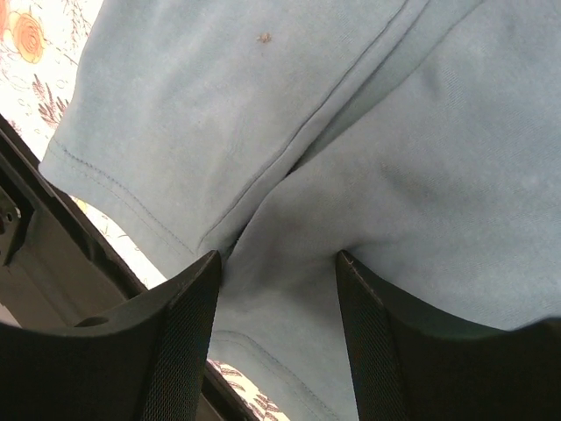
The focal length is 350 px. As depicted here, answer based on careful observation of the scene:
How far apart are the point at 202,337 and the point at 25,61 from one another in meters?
0.210

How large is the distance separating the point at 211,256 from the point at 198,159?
5.3 centimetres

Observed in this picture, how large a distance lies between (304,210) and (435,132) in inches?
2.23

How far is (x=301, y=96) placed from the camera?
5.32 inches

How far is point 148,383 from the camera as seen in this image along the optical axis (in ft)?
0.228

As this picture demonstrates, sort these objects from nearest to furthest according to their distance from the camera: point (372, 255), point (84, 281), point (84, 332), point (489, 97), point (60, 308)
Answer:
1. point (84, 332)
2. point (489, 97)
3. point (372, 255)
4. point (84, 281)
5. point (60, 308)

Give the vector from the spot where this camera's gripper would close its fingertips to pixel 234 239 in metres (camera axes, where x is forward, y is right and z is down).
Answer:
(0.015, -0.021, -0.007)

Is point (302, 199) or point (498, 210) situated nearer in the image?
point (498, 210)

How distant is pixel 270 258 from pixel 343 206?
0.042 m

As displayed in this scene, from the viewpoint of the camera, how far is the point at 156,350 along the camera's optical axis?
0.074 metres

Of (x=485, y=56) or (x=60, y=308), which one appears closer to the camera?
(x=485, y=56)

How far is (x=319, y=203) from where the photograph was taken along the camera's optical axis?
14.0cm

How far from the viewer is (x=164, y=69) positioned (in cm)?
16.1

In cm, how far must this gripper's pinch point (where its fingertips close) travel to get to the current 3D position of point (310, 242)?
1.6

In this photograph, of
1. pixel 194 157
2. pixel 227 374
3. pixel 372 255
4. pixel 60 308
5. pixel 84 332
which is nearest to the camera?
pixel 84 332

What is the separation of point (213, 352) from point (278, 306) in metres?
0.054

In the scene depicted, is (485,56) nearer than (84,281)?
Yes

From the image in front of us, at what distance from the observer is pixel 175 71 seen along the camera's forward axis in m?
0.159

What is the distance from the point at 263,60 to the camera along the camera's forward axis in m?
0.139

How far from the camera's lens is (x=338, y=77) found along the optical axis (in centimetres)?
12.8

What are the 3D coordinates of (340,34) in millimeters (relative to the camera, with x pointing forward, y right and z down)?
(125, 22, -66)

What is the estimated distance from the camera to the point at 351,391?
0.164 meters

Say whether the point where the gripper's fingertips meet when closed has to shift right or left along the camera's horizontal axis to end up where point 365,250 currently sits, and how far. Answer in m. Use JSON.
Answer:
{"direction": "right", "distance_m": 0.036}

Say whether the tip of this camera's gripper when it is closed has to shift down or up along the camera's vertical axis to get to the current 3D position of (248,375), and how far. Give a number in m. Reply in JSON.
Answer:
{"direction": "down", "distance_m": 0.069}

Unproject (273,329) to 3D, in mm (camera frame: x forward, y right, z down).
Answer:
(172, -3, 57)

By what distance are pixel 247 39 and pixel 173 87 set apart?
4.4cm

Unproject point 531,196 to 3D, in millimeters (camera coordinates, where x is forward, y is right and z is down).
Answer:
(115, 85, -6)
